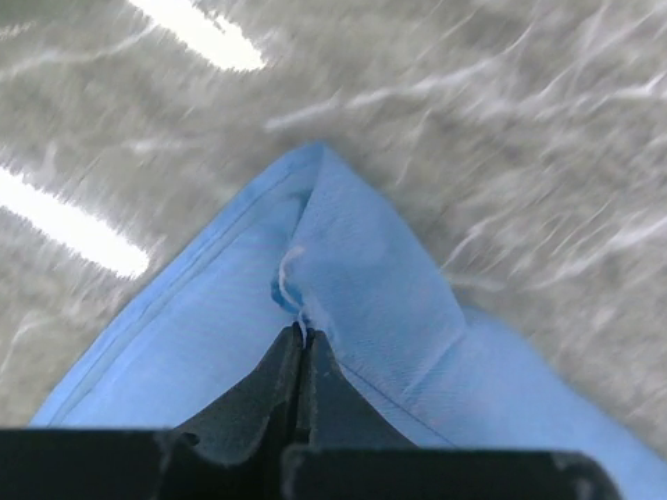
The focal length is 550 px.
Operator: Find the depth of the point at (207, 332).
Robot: 19.6 cm
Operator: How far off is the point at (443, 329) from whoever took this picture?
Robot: 20.8 cm
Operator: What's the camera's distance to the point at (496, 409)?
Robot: 22.1 cm
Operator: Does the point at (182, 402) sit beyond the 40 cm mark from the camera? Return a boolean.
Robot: false
